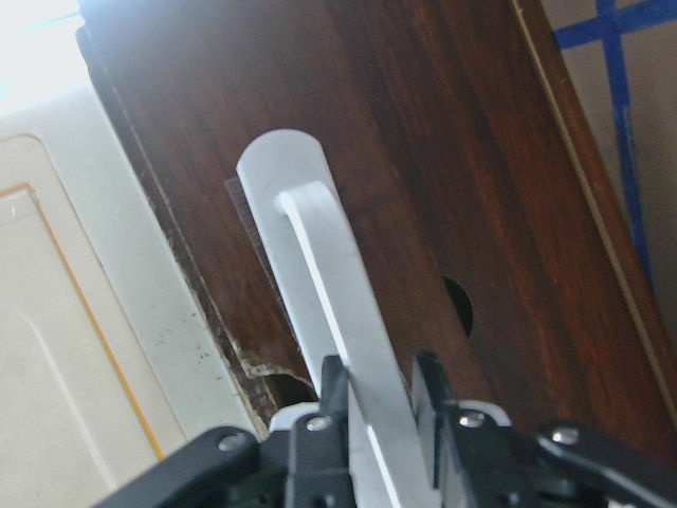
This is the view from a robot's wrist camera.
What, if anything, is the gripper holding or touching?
The gripper appears to be holding a long white object with a rounded end.
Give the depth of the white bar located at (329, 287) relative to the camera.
The depth of the white bar located at (329, 287) is 0.139 metres.
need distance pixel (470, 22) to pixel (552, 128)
A straight line from pixel (470, 22) to pixel (552, 128) would be 0.064 metres long.
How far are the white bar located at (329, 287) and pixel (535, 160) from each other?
A string stretched from the white bar located at (329, 287) to pixel (535, 160) would measure 0.150 metres.
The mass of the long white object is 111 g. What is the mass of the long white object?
111 g.
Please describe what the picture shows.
The picture shows black gripper fingers at a long white object with a rounded end, above a dark brown wood-grain surface with a pale panel on the left and blue tape at the upper right.
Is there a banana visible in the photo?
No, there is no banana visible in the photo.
